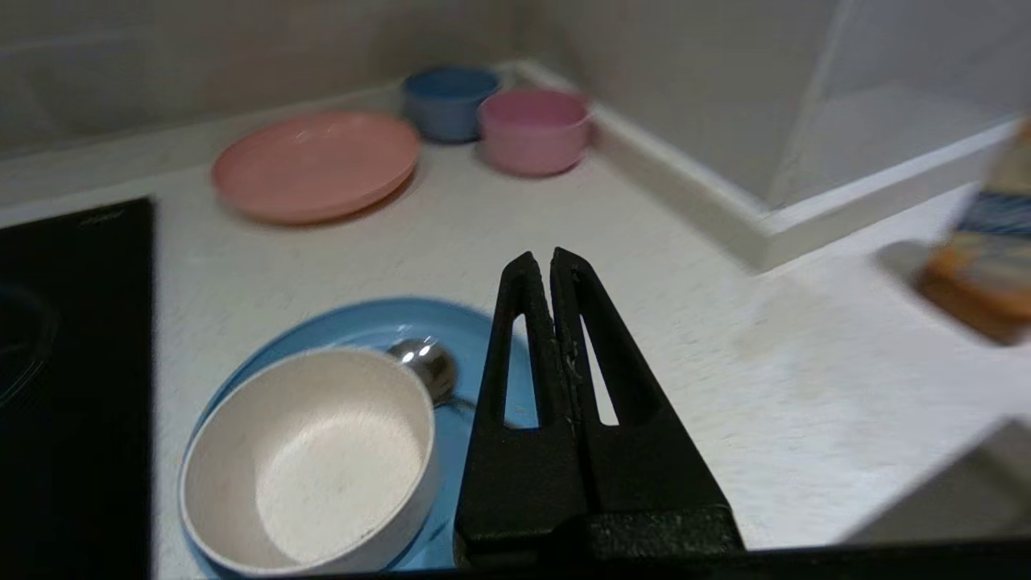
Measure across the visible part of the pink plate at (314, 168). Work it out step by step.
True size ≈ 19.9 cm
Endpoints: (213, 183), (418, 154)
Size in the image = √((418 − 213)² + (183 − 154)²) = 207 px
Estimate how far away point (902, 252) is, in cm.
48.2
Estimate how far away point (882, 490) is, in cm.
30.0
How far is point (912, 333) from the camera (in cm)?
40.0
